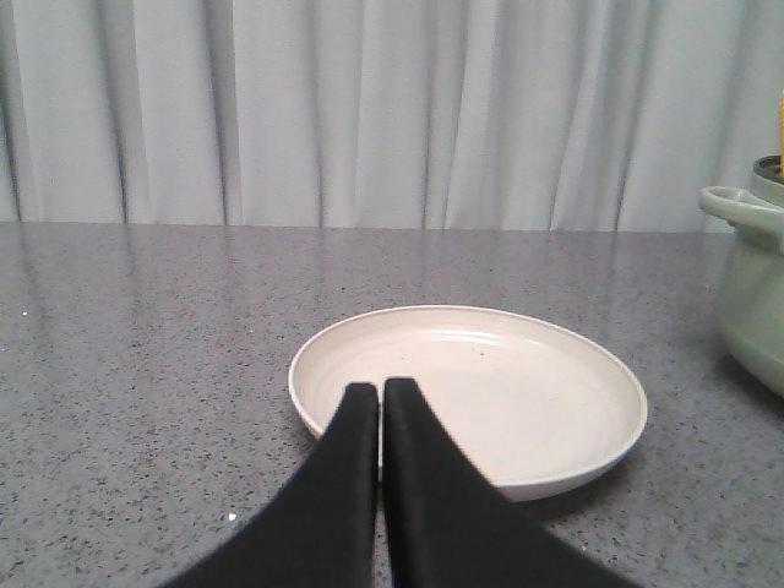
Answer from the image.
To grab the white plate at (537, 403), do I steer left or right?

right

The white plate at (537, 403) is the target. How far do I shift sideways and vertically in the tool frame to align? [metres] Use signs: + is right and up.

(0.097, -0.132)

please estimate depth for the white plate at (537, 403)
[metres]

0.356

